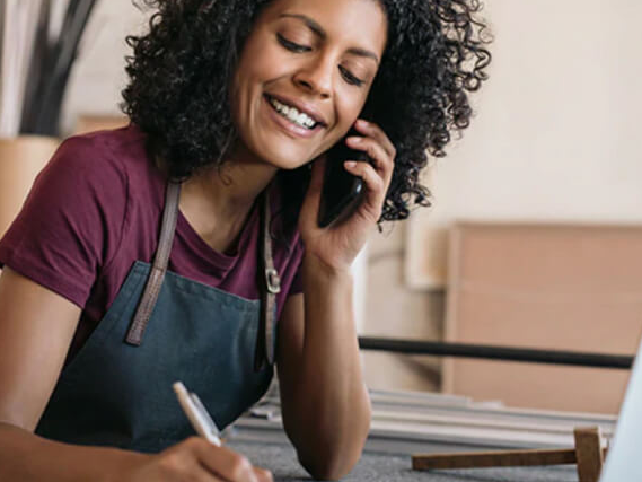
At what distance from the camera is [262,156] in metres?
1.41

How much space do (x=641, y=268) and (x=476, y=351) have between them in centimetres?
263

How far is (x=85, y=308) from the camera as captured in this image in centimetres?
126

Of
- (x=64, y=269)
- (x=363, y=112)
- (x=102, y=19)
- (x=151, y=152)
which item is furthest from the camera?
(x=102, y=19)

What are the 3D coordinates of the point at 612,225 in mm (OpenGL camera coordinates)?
(1201, 65, -4250)

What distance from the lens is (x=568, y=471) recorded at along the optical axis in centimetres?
157

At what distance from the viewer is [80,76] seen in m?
3.54

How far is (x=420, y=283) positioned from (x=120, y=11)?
1692 mm

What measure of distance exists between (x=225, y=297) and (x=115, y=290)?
0.56 feet

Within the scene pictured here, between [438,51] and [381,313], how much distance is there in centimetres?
296

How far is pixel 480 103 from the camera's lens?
4.31 meters

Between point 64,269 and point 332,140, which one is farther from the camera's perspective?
point 332,140

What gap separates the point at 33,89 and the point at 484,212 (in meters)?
1.92

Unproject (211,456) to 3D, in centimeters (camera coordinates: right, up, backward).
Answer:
(-8, -17, -81)

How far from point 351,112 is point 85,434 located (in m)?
0.56

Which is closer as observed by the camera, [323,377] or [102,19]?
[323,377]

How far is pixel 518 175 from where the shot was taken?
4.32 metres

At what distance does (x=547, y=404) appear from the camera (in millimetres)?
4130

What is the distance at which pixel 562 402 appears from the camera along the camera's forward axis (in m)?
4.11

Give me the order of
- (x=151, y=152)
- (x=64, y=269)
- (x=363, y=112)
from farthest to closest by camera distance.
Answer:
(x=363, y=112) > (x=151, y=152) > (x=64, y=269)

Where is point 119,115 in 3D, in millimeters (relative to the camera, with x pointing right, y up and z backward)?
(-697, 432, -3562)

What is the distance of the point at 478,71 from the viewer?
1653 millimetres

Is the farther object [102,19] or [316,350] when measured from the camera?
[102,19]
